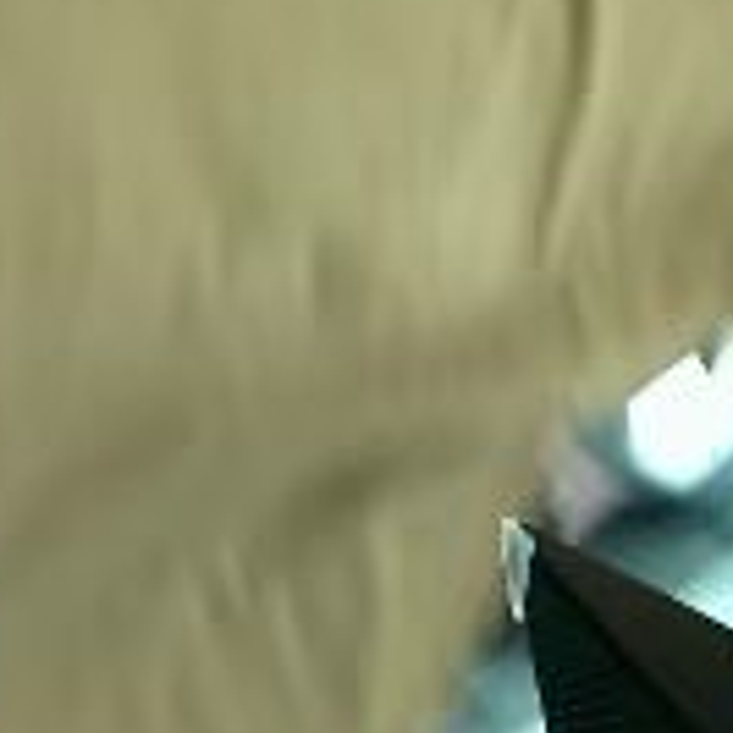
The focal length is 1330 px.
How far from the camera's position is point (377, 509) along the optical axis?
19.13 inches

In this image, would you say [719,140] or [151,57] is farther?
[719,140]

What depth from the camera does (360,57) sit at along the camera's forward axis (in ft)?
1.448

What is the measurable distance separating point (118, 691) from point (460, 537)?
0.154 metres

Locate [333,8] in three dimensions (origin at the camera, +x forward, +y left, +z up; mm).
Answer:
(430, 11, 116)

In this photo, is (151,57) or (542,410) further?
(542,410)

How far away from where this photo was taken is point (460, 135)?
1.568 ft

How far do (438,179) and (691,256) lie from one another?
0.155 metres

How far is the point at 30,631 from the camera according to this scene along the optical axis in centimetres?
39.7

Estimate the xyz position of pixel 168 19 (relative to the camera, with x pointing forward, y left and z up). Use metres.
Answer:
(0.390, 0.059, 0.103)

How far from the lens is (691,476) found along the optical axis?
0.608 meters

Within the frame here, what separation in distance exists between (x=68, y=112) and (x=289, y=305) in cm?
10.4

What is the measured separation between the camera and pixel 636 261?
21.94 inches

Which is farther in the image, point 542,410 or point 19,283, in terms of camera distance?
point 542,410

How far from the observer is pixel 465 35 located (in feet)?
1.545

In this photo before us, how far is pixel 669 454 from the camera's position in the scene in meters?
0.595

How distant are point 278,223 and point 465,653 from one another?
20.1 cm

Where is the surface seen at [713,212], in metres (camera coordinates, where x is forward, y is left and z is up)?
(0.585, -0.147, 0.066)

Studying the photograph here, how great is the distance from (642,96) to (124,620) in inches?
11.45

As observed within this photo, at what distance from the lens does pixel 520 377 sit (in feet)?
1.718

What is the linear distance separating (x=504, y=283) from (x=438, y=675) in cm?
15.5
